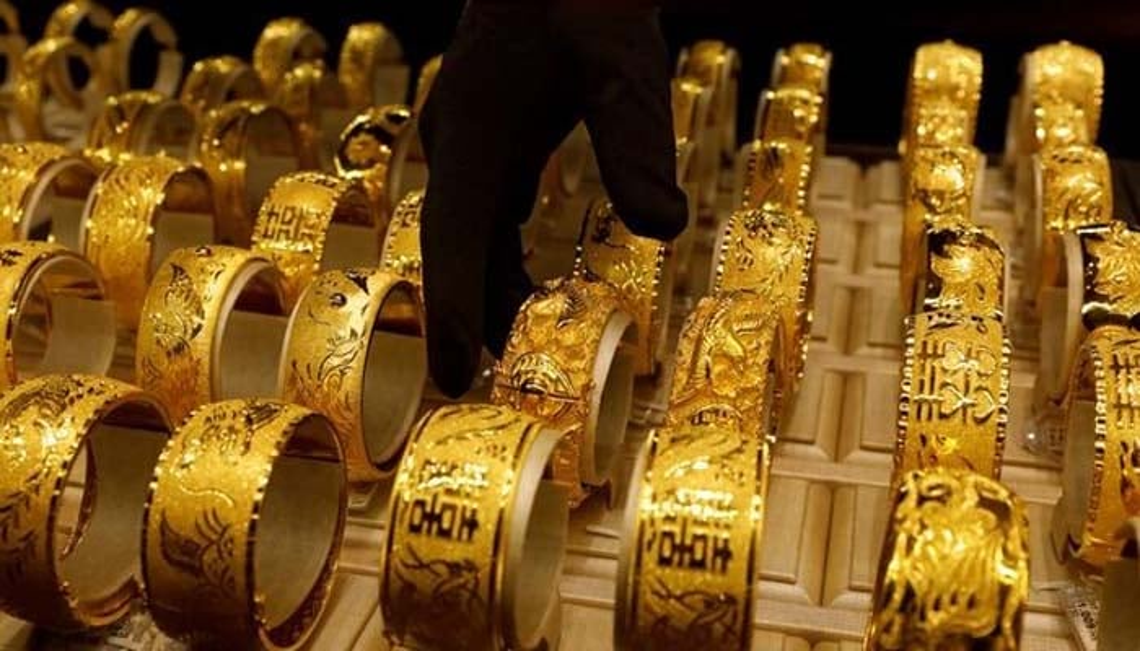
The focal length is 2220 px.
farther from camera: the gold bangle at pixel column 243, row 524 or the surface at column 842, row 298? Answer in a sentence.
Between the gold bangle at pixel column 243, row 524 and the surface at column 842, row 298, the greater distance from the camera belongs to the surface at column 842, row 298.
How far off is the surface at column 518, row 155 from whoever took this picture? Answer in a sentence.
The depth at the surface at column 518, row 155 is 0.644 m.
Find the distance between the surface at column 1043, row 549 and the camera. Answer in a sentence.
The camera's distance to the surface at column 1043, row 549 comes out to 0.615 m.
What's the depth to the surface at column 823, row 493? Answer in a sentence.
The surface at column 823, row 493 is at a depth of 0.644 m.
